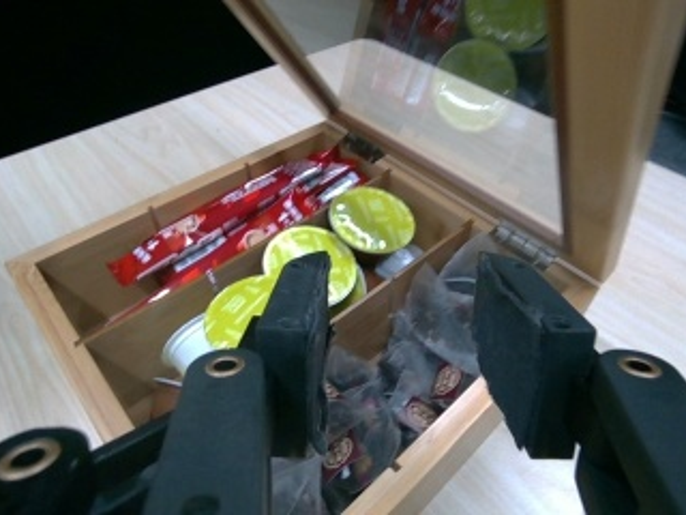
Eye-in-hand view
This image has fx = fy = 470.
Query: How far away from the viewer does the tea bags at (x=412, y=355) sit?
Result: 247 millimetres.
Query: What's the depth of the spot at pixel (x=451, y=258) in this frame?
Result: 277 millimetres.
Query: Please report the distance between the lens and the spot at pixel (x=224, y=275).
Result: 259 millimetres.
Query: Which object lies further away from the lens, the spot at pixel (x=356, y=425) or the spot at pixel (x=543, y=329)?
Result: The spot at pixel (x=356, y=425).
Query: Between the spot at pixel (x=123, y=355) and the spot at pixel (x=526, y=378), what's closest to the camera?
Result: The spot at pixel (x=526, y=378).
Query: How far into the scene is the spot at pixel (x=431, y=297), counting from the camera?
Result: 241 millimetres.
